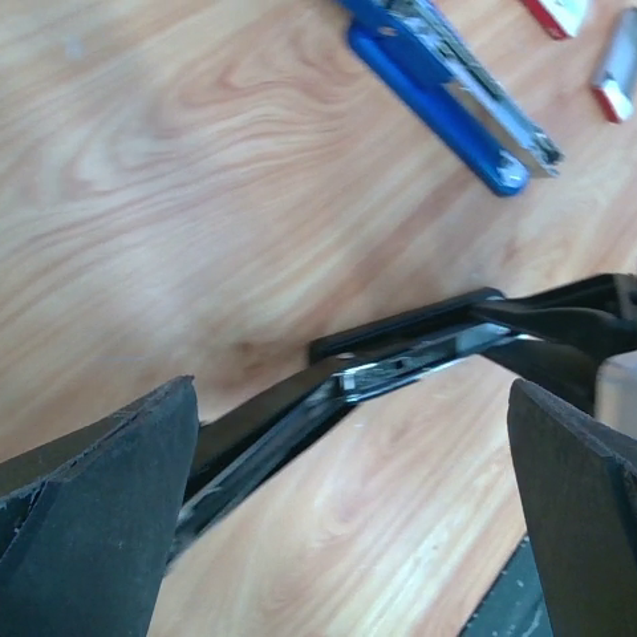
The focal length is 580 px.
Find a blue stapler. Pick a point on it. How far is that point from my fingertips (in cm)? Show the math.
Where the fingertips would meet: pixel (351, 391), depth ≈ 14.9 cm
Blue stapler: pixel (402, 39), depth ≈ 25.6 cm
Ahead = object depth − fingertip depth = 25.6 − 14.9 = 10.7 cm
Right of the fingertips ≈ 2.2 cm
Down from the fingertips ≈ -14.5 cm
Total distance = √(ahead² + right² + down²) = √(10.7² + 2.2² + (-14.5)²) = 18.2 cm
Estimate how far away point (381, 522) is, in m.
0.329
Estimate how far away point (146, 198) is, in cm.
21.7
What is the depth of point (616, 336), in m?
0.231
